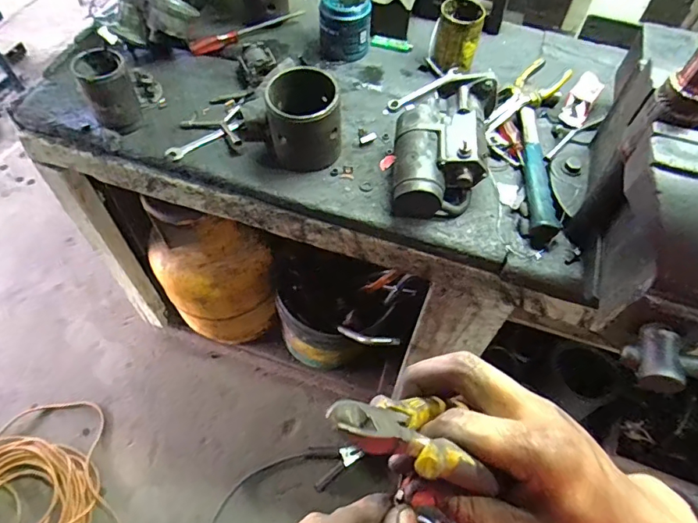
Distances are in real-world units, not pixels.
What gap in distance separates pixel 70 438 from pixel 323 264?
0.86 m

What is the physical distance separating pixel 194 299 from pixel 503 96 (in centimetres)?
79.6

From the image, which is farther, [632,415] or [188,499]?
[188,499]

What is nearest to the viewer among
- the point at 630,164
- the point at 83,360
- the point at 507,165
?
the point at 630,164

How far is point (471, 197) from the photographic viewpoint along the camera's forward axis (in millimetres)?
752

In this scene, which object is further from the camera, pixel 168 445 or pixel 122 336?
pixel 122 336

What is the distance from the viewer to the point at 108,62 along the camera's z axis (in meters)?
0.77

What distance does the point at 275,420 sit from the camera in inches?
54.81

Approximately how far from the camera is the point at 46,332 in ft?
5.13

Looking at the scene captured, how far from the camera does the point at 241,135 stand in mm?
815

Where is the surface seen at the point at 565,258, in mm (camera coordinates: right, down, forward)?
(313, -4, 681)

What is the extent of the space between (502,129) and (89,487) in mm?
1342

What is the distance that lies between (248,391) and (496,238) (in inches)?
37.98

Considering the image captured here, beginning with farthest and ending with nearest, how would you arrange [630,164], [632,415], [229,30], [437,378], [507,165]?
[632,415], [229,30], [507,165], [630,164], [437,378]

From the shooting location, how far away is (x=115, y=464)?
1316 millimetres

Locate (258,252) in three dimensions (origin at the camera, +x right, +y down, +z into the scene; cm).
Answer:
(-20.1, -2.0, 107.5)

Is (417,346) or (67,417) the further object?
(67,417)

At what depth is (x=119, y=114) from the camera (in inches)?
30.95

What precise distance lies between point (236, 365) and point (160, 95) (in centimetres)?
83.4

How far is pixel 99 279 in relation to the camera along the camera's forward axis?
167.1 cm

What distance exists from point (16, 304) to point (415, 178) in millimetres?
1529

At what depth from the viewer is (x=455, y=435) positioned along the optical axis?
240mm

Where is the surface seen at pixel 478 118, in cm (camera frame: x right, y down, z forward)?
(19.9, -22.0, 72.5)
